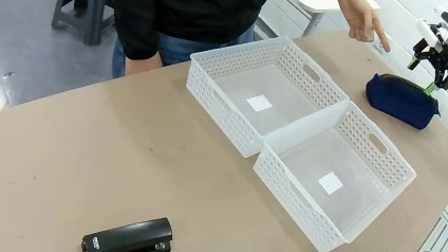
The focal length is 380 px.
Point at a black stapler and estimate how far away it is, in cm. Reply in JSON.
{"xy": [127, 241], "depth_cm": 46.4}
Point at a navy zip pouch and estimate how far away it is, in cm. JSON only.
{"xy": [402, 101], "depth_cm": 88.8}
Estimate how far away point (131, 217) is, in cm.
53.3
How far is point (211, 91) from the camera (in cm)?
66.8
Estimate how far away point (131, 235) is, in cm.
46.8
